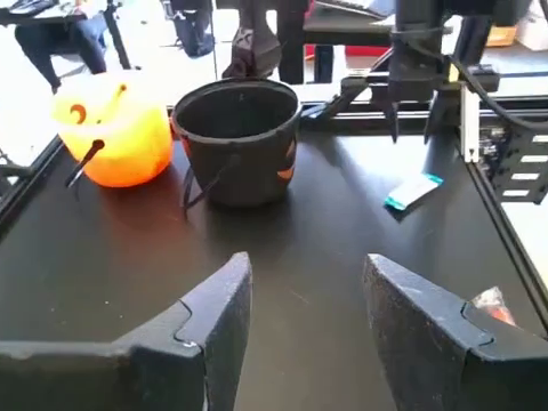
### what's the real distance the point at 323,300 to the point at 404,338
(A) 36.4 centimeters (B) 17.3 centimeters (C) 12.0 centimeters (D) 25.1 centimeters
A

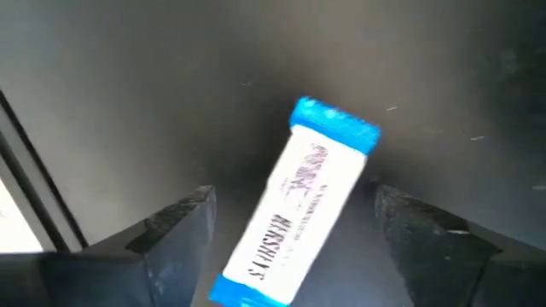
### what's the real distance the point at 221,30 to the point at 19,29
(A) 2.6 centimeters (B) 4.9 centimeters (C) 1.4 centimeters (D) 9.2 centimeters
D

